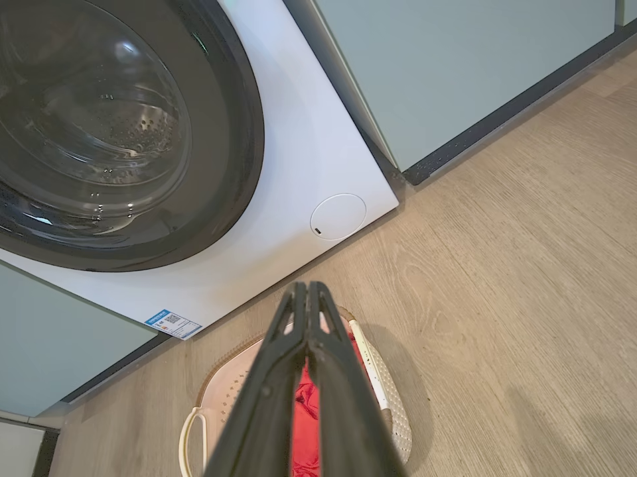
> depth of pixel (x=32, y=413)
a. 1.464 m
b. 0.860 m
b.
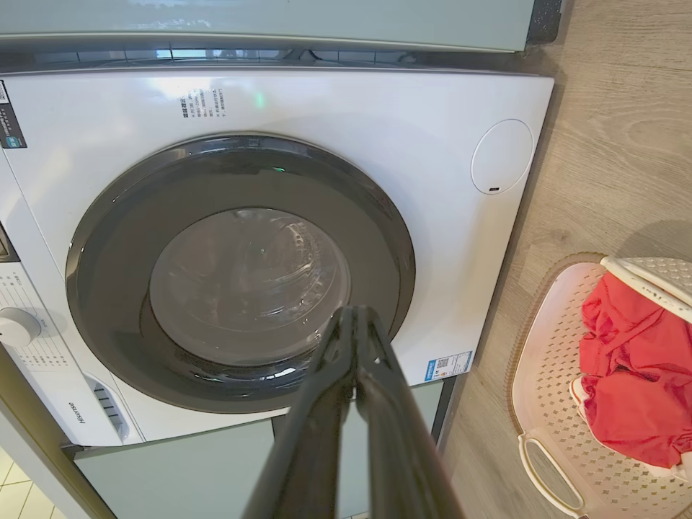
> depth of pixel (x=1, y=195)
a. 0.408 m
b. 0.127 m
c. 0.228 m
a.
